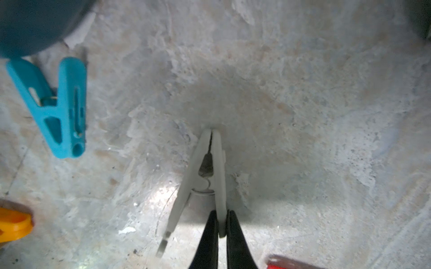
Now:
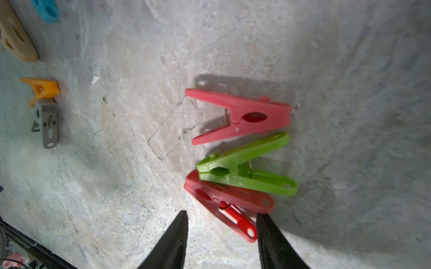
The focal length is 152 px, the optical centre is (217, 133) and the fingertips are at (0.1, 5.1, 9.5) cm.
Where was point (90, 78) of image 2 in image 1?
[117, 227]
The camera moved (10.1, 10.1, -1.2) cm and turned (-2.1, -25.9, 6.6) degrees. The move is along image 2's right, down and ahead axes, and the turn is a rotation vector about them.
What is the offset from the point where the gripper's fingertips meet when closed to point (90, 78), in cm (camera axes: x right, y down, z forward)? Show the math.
In image 1: (117, 227)
Lens distortion: small
With the camera's turn undone = (117, 227) rotated by (2.1, 25.9, -6.6) degrees = (207, 212)
Shift in y = 212 - 78 = 134 px
Pixels from centre = 212 - 133 = 79 px
Depth = (focal length × move down - pixels from centre × move ahead) / shift = (152 × 10.1 - 79 × (-1.2)) / 134 = (1535.2 - (-94.8)) / 134 = 1630 / 134 = 12.2 cm
Right of the camera ≈ -10.3 cm
Down from the camera ≈ -4.1 cm
Offset = (right, down, depth) - fingertips = (-10.3, -4.1, 12.2) - (0.1, 5.1, 9.5) = (-10.4, -9.2, 2.7) cm
Would closing now pinch that exact spot? no
